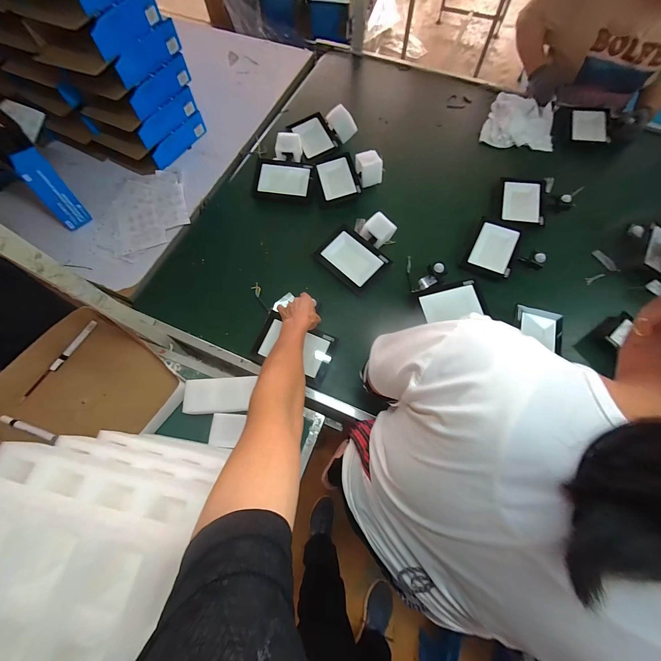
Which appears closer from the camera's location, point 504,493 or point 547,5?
point 504,493

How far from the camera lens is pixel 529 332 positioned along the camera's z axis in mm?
675

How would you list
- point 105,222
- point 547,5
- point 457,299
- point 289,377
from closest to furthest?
point 289,377 → point 457,299 → point 105,222 → point 547,5

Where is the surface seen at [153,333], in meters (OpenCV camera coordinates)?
(-0.447, 0.007, 0.727)

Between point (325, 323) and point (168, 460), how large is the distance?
1.430 feet

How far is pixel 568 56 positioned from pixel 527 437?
1.501 metres

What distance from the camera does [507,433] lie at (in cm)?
24.7

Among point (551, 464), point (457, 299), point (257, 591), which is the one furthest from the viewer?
point (457, 299)

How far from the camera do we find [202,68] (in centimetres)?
113.2

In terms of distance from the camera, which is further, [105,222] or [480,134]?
[480,134]

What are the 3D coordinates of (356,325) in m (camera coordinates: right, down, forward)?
(0.066, -0.012, 0.726)

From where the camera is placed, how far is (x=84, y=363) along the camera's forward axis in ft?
2.369

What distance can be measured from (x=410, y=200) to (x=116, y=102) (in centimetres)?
86.0

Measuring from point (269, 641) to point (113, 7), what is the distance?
46.66 inches

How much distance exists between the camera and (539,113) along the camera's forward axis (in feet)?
3.361

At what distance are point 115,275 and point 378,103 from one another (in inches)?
42.92

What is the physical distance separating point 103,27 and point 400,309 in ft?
3.204

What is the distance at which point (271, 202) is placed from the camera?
0.887 metres

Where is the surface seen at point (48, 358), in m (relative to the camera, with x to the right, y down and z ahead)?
(-0.685, 0.067, 0.698)

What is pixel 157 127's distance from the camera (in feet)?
2.885

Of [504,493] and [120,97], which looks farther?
[120,97]

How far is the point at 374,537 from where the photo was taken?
482mm

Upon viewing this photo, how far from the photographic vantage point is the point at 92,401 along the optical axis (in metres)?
0.689
